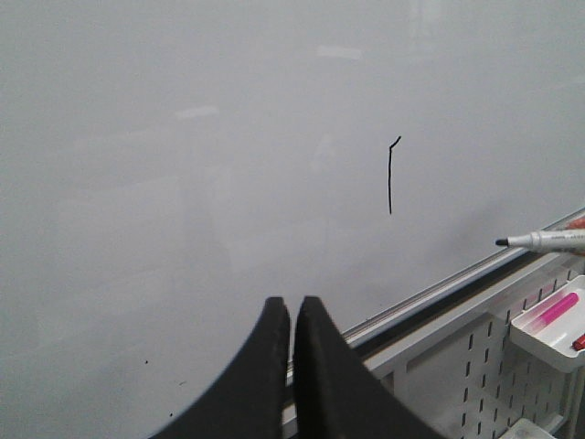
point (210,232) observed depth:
0.30 meters
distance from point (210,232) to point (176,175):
0.05 meters
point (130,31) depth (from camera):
0.25 meters
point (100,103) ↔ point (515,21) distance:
0.39 meters
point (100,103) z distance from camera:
0.25 meters
